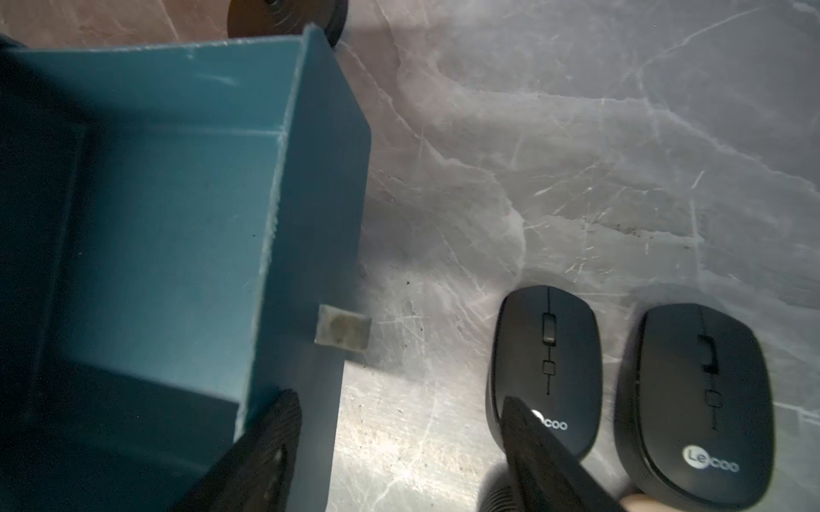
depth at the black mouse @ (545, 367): 0.159 meters
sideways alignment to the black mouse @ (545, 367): 0.079 meters right
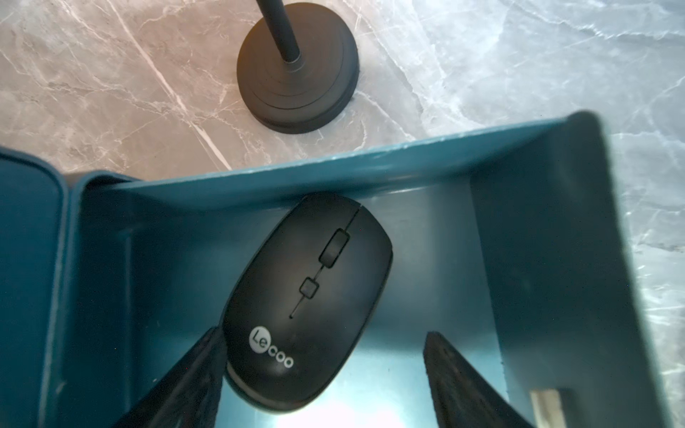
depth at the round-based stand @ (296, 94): 0.210 meters
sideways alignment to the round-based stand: 0.036 meters left
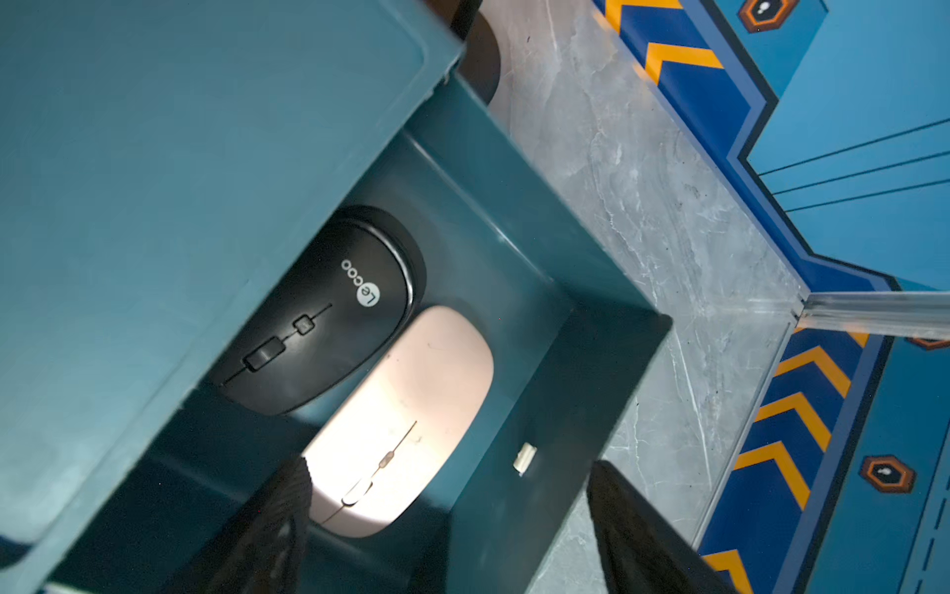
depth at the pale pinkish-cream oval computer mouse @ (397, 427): 0.156 meters
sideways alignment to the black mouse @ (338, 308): 0.053 meters left
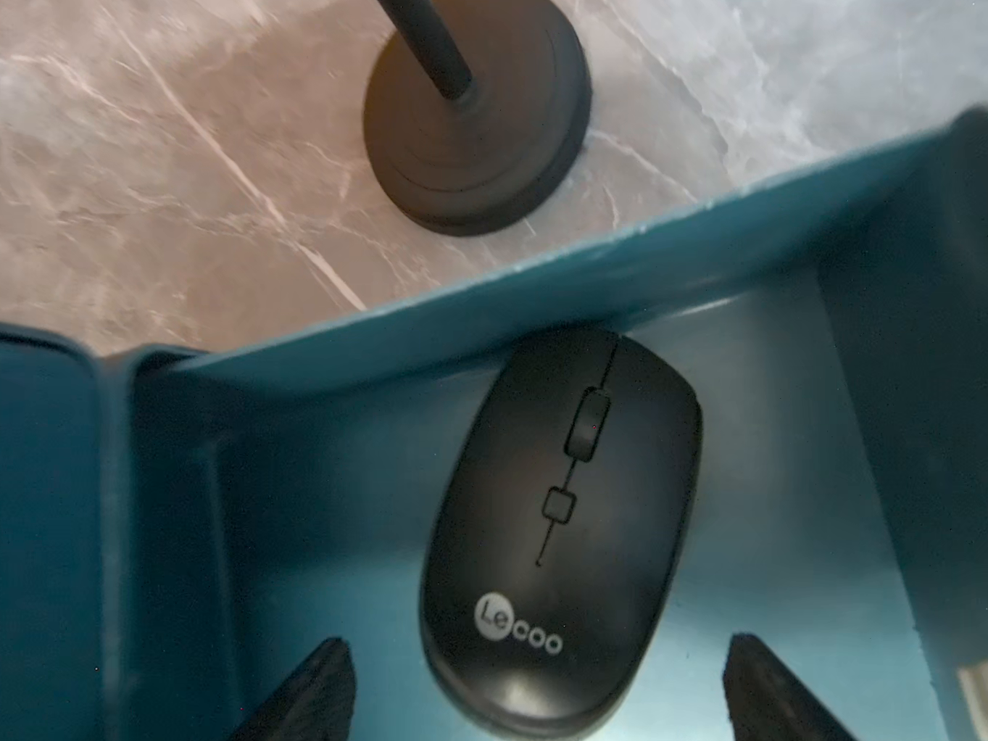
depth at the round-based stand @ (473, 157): 0.223 meters
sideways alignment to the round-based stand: 0.034 meters left
